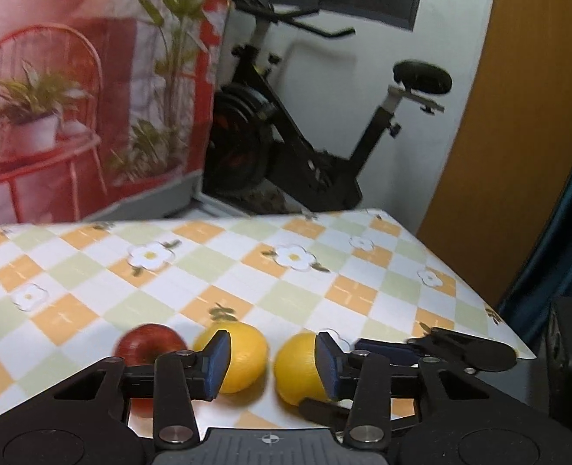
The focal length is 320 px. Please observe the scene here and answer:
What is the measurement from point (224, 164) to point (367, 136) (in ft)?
1.988

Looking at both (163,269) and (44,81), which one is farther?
(44,81)

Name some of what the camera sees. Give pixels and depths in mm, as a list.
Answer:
- exercise bike (299, 142): 1018 mm
- apple (150, 342): 190 mm

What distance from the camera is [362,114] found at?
127.3cm

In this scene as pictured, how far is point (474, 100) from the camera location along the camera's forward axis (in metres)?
0.616

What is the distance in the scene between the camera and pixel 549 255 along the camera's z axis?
0.613 m

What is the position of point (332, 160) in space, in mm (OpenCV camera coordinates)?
(164, -252, 1114)

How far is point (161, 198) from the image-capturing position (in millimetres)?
1148

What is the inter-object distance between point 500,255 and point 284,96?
112.4cm

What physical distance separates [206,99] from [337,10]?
76.4cm

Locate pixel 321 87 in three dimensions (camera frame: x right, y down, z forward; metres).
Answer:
(0.160, -0.634, 1.313)

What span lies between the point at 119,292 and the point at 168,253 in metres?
0.085

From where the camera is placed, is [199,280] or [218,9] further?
[218,9]

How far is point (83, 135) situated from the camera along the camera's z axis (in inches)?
29.00

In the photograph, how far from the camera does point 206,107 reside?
1142 mm

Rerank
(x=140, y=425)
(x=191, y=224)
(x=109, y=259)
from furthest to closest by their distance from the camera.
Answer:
(x=191, y=224) → (x=109, y=259) → (x=140, y=425)

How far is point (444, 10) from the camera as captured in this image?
0.949 metres

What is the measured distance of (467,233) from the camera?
0.735m
